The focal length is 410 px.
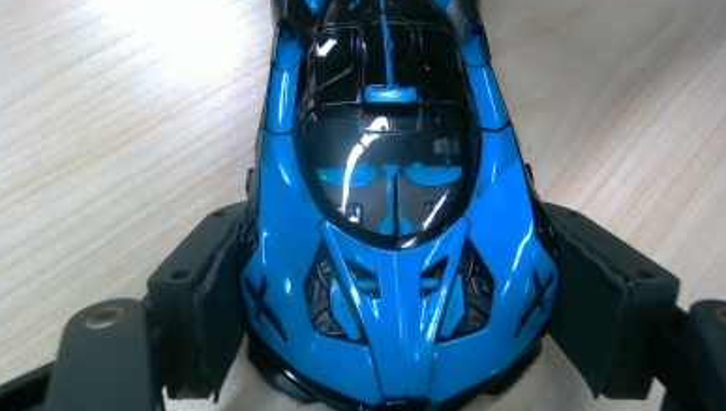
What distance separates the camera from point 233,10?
0.16 metres

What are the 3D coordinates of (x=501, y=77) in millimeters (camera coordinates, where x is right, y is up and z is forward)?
(49, 45, 144)

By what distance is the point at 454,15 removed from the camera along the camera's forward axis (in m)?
0.10

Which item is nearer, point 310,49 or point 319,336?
point 319,336

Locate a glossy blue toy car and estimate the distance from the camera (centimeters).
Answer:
(393, 211), 7.8 centimeters

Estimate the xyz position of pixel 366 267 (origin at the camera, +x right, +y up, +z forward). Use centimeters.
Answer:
(0.1, -1.1, 7.3)

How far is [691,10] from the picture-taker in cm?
16.6

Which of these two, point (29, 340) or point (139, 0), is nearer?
point (29, 340)

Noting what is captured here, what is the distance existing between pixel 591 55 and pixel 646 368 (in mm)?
124

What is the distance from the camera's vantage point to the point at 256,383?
9.1cm

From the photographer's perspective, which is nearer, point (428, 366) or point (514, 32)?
point (428, 366)

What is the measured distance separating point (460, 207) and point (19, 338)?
10.8 cm

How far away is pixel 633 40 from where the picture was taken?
15.6 cm

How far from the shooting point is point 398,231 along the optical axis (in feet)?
0.25

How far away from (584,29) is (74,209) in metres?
0.19

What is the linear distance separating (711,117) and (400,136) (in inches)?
4.79

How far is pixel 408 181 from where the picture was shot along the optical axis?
0.263ft

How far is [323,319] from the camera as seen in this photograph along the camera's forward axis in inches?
2.82
